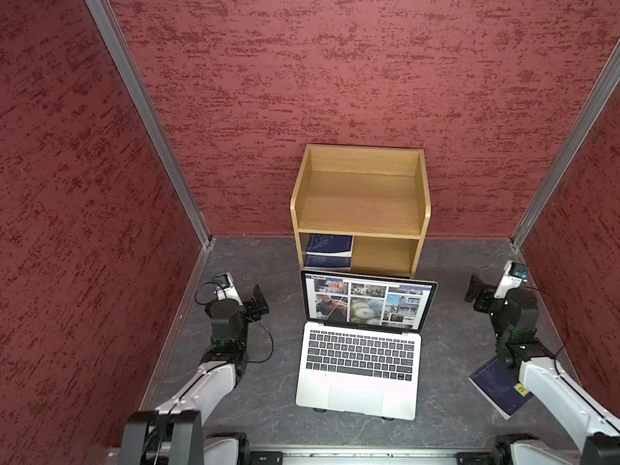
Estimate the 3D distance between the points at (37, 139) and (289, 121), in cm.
54.8
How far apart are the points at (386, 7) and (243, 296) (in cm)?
72.4
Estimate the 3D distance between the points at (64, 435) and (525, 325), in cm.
93.8
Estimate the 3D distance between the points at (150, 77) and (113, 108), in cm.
13.5
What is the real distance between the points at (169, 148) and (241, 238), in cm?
38.3
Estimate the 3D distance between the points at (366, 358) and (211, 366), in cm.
39.0
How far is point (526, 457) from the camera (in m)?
0.612
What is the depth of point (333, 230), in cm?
81.9
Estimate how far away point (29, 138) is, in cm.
57.5
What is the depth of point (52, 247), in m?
0.621
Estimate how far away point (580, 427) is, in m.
0.466
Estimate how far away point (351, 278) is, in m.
0.725
